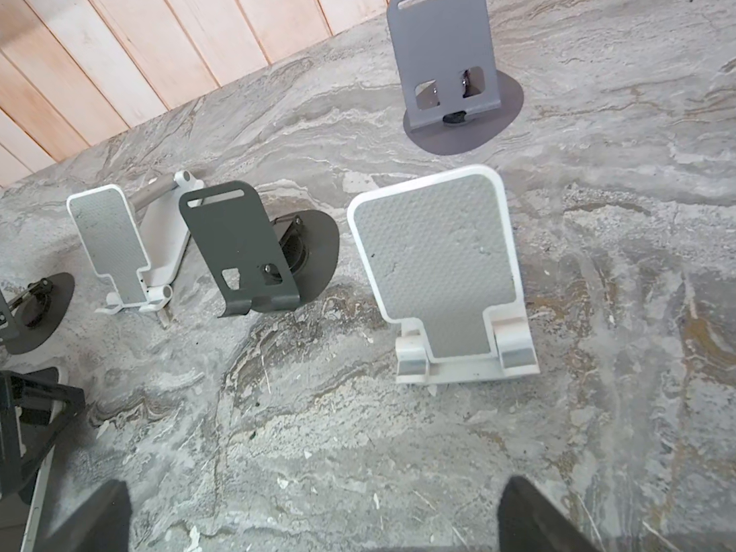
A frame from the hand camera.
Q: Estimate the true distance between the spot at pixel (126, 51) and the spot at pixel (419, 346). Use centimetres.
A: 46.6
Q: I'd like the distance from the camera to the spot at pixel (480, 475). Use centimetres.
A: 22.2
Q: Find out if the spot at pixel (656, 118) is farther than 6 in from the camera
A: Yep
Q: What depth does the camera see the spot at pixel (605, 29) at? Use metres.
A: 0.336
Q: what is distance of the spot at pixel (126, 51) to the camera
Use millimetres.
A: 469
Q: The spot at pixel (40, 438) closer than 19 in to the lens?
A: Yep
